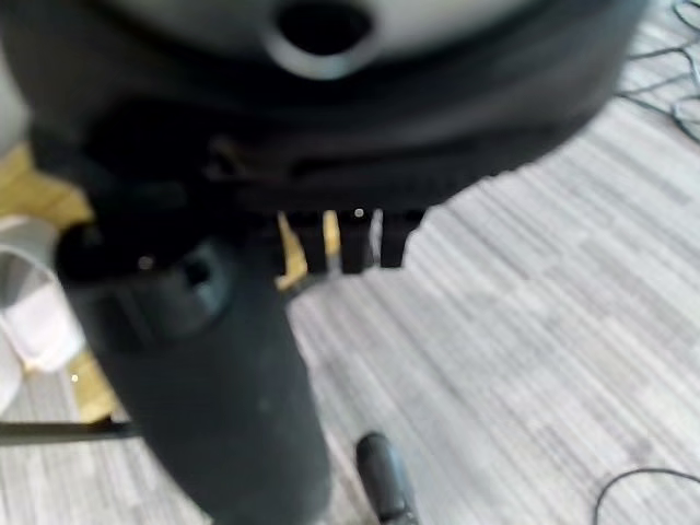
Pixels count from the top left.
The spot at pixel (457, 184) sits 5.7 centimeters from the camera.
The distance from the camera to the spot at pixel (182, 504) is 52.9 centimeters.
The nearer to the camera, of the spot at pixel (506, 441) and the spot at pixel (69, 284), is the spot at pixel (69, 284).
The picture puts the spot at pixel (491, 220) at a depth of 59.4 centimeters.
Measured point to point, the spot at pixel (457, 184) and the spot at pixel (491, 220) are 59.3 centimeters apart.
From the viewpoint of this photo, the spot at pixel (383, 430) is 51.2 centimeters away.
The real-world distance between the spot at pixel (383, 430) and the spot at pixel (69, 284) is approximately 53.1 centimeters.
